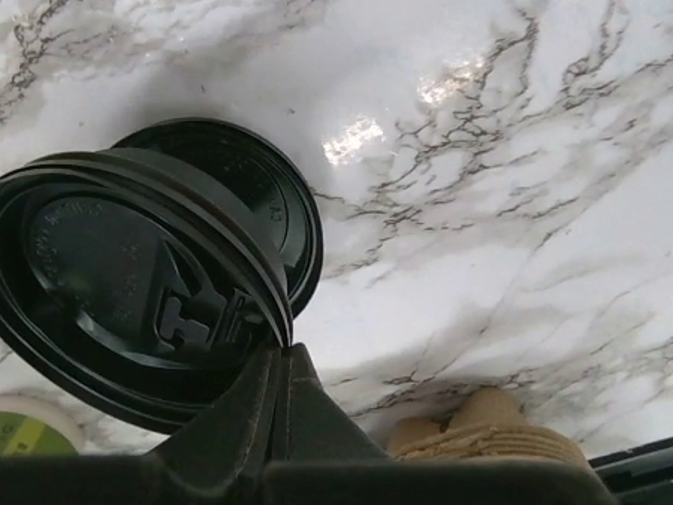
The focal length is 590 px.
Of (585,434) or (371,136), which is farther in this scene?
(585,434)

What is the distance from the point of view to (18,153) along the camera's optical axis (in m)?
0.23

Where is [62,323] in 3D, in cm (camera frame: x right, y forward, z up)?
(-7.9, 16.3, -2.0)

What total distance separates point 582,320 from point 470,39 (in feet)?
0.44

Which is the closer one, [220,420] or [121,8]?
[220,420]

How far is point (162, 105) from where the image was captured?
214mm

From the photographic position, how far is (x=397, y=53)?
20.1 centimetres

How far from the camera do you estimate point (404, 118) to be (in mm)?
213

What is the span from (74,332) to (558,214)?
0.18 metres

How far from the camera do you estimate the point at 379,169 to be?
224mm

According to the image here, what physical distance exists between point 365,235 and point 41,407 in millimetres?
205

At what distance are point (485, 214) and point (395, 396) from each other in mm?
110

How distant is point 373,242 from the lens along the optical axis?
9.57 inches

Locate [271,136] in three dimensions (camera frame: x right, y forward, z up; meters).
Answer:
(-0.024, 0.219, 0.043)

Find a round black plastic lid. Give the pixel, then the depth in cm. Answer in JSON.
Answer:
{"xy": [118, 278], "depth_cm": 15.5}

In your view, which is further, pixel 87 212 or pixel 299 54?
pixel 299 54

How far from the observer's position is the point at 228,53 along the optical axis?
0.20 m

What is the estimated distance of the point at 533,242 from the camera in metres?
0.24
